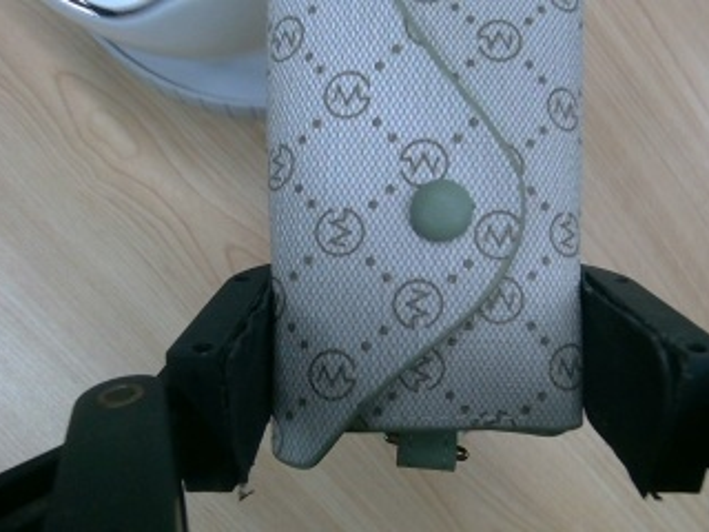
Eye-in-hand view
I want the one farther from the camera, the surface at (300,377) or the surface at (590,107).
surface at (590,107)
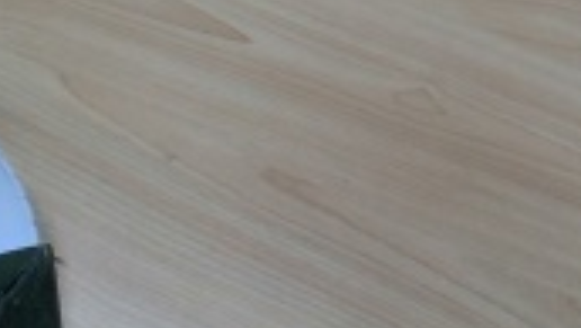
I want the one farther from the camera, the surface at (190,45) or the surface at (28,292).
surface at (190,45)
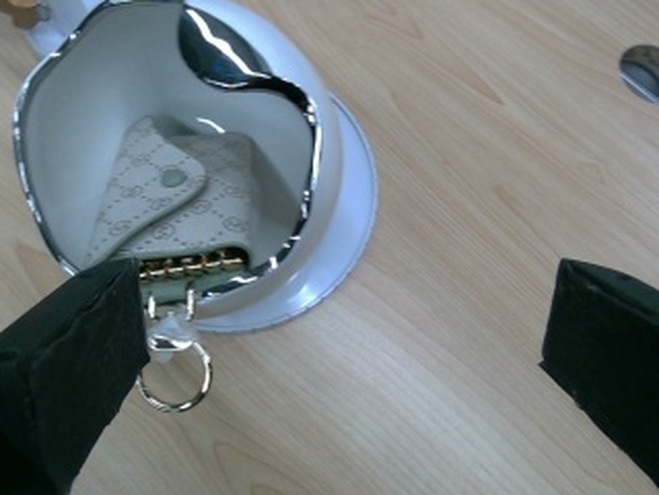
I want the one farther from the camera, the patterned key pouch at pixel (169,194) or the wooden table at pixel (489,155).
wooden table
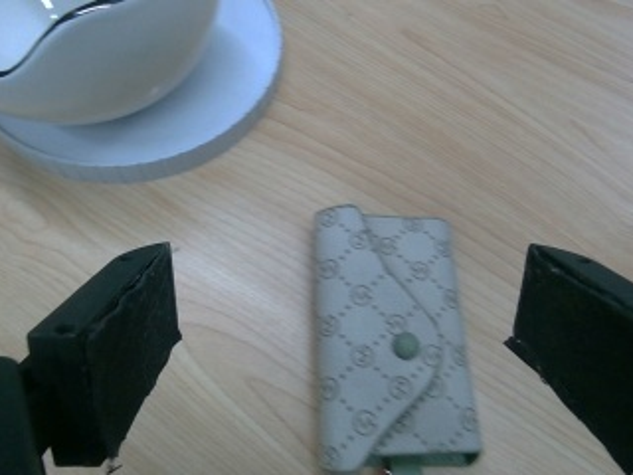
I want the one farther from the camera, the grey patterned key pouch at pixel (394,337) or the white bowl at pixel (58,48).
grey patterned key pouch
